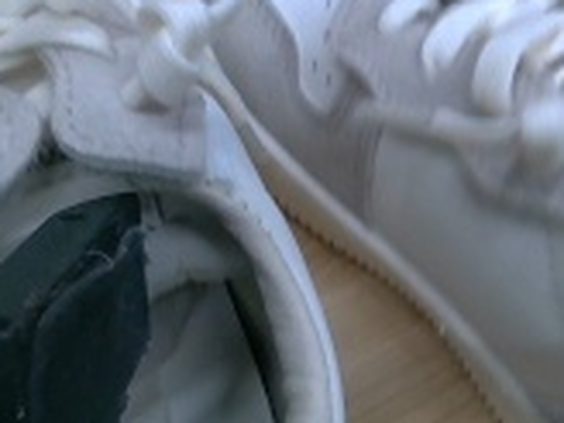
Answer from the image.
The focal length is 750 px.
Ranking the spot at pixel (63, 8) and the spot at pixel (435, 235) by depth, the farther comes out as the spot at pixel (435, 235).
The picture puts the spot at pixel (49, 118) at a depth of 97 millimetres.
The depth at the spot at pixel (342, 324) is 156 millimetres.
The distance from the camera to the spot at pixel (376, 153) is 136 millimetres.
